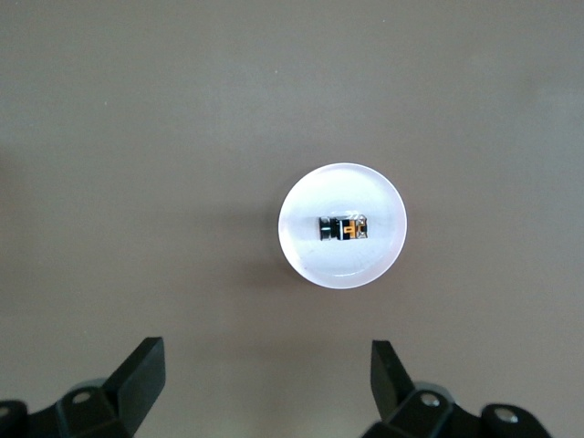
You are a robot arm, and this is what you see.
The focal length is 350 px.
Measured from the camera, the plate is 514mm away.
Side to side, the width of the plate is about 186mm.
